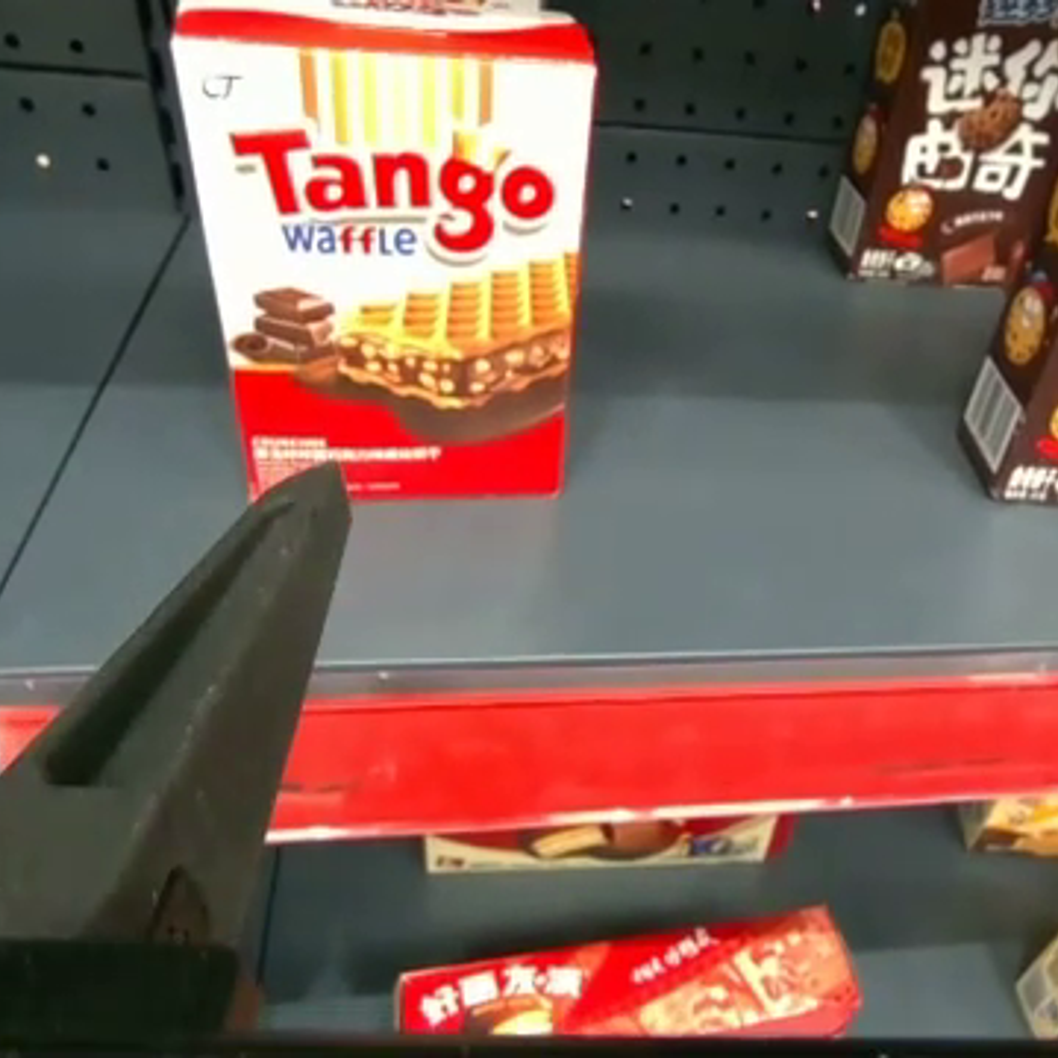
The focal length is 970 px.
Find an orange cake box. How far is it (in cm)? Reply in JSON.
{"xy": [386, 119], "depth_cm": 23.3}
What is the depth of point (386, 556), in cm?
29.3
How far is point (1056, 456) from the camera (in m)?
0.34
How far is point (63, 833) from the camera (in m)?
0.07
